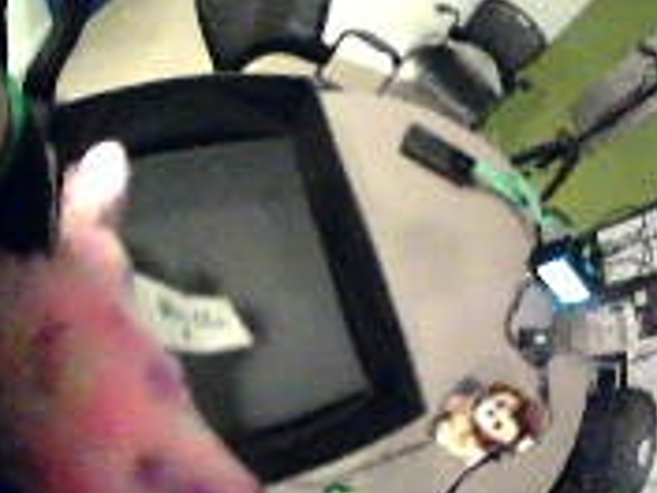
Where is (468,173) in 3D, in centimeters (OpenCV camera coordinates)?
(26.1, -12.8, 51.8)

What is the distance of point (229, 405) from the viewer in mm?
338

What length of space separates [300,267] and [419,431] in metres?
0.306

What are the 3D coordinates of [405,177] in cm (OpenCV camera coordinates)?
(13.3, -11.8, 50.9)

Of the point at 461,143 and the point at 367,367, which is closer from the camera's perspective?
the point at 367,367

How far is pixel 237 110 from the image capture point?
0.351m

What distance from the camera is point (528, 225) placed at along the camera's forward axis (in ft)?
1.810

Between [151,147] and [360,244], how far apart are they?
301 millimetres

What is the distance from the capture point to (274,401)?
0.352 metres

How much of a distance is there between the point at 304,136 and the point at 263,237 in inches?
5.70

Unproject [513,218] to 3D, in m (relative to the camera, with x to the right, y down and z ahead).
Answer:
(0.375, -0.042, 0.549)

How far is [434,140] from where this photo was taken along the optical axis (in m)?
0.511

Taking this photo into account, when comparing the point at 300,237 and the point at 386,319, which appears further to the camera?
the point at 300,237

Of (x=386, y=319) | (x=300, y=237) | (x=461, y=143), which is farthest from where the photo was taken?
(x=461, y=143)

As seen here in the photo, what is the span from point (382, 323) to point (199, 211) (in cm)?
26.7

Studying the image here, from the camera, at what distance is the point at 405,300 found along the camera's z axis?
450 mm

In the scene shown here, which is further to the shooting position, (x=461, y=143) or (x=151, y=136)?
(x=461, y=143)

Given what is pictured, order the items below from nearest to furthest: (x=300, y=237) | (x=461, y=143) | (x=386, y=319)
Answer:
(x=386, y=319) → (x=300, y=237) → (x=461, y=143)

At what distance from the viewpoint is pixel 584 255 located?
0.408m

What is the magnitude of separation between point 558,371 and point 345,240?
524mm

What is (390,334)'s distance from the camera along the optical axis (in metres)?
0.300

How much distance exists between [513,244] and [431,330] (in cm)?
25.6

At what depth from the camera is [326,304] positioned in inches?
15.69
